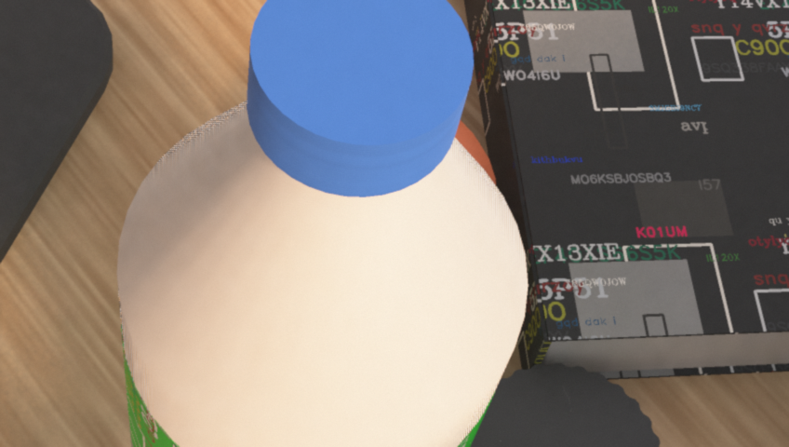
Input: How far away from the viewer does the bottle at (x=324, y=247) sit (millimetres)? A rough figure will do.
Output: 209mm
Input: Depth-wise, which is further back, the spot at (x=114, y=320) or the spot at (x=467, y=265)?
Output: The spot at (x=114, y=320)
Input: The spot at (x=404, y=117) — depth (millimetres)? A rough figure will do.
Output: 191mm
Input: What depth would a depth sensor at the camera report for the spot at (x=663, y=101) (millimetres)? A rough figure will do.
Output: 411mm
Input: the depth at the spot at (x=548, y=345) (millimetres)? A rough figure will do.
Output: 372mm
